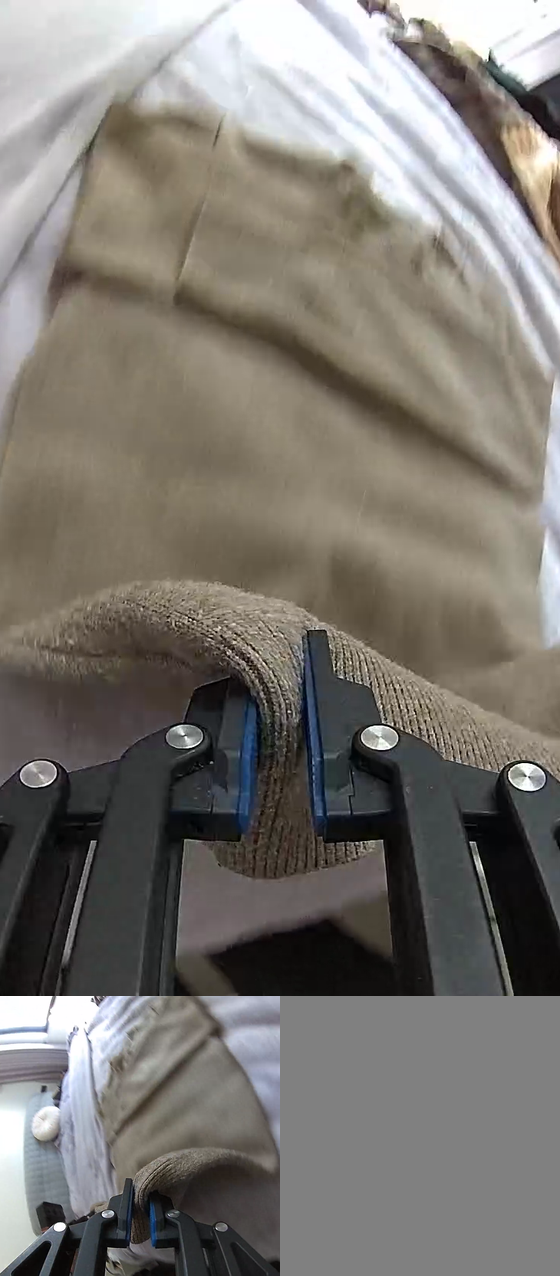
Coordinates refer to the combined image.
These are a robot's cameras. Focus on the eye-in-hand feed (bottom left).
1. Could you work out the distance between the spot at (155,1219) and the garment at (194,1092) (meters)? Tell me briefly.
~0.173 m
2. Can you tell how far the spot at (45,1139) is from the camera (meters)? Tell me briefly.
Looks like 1.324 m.
3. Does the camera see the garment at (194,1092) at a greater distance than the round white cushion at (46,1123)? True or false?
false
4. In this picture, how far from the camera is the quilted grey mat at (41,1174) (meters)? Tell me briefly.
Roughly 1.223 m from the viewpoint.
5. Tell me the distance between the camera and the spot at (172,1238). (in meters) Tell me briefly.
I'd estimate 0.062 m.
6. How far from the camera would you say the spot at (206,1246) is (meters)? Tell me briefly.
The depth is 0.059 m.
7. Where along the depth axis is the spot at (44,1033), counting from the camera (meters)? Tell me briefly.
1.426 m, roughly.
